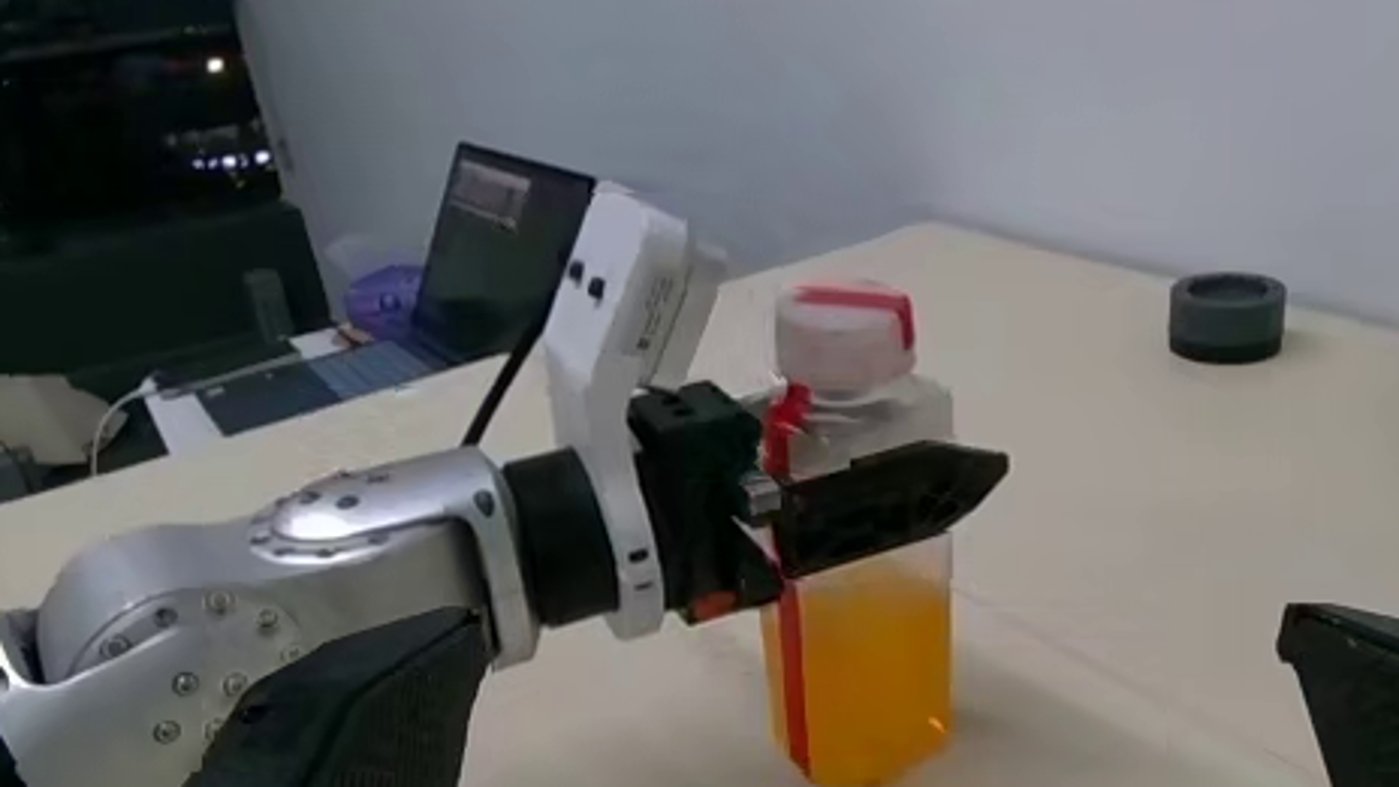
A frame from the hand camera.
- Is the laptop at (511, 221) nearer the camera than the bottle at (857, 634), or is it the reverse?
- the bottle
- How wide does the white cap at (845, 336) measure?
- roughly 1.5 inches
- Tell me how far it is between the laptop at (511, 221) and the white cap at (845, 336).
- roughly 30.1 inches
